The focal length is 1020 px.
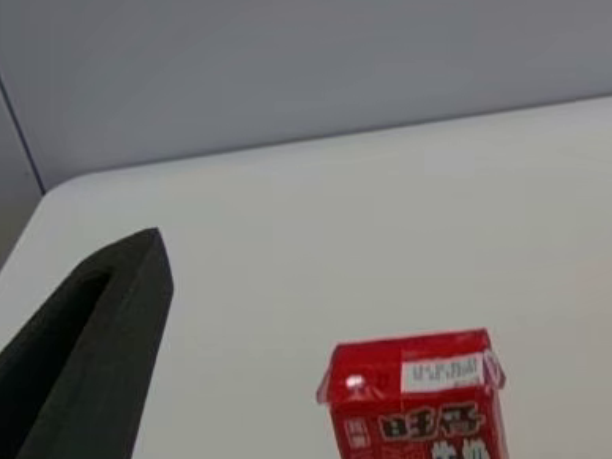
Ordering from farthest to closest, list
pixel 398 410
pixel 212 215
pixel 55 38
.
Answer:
pixel 55 38, pixel 212 215, pixel 398 410

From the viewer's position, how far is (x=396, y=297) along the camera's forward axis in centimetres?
50.4

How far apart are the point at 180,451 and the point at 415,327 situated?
0.12 meters

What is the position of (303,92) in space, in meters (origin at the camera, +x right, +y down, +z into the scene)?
(0.002, -0.087, 0.671)

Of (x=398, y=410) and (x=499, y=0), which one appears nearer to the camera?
(x=398, y=410)

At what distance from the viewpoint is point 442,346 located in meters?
0.32

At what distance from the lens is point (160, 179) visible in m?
0.68

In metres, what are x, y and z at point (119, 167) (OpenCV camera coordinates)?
(-0.119, -0.039, 0.709)

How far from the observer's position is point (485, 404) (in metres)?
0.30

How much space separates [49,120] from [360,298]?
0.935ft

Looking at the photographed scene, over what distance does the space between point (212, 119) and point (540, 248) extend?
0.856 feet

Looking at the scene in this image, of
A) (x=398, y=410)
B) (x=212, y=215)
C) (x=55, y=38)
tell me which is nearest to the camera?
(x=398, y=410)

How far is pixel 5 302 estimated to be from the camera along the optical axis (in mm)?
585

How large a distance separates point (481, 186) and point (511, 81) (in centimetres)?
10.6

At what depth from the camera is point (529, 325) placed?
45.8cm

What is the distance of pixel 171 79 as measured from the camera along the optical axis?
0.68 meters

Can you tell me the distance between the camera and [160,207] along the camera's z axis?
64.4 centimetres

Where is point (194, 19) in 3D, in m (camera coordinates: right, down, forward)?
(-0.064, -0.127, 0.655)

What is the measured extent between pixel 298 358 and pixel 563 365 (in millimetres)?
123

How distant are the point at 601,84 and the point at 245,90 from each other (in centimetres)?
23.0

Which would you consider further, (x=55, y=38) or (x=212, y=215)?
(x=55, y=38)

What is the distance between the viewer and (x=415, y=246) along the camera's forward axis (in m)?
0.54
